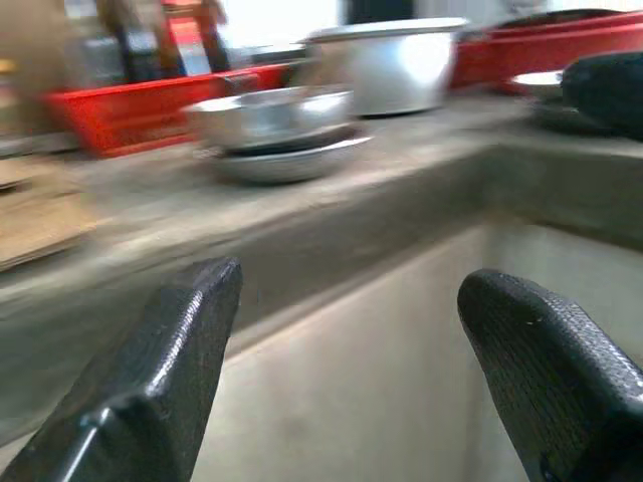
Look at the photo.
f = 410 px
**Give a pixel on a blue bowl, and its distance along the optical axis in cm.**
This image doesn't seem to have a blue bowl in it.

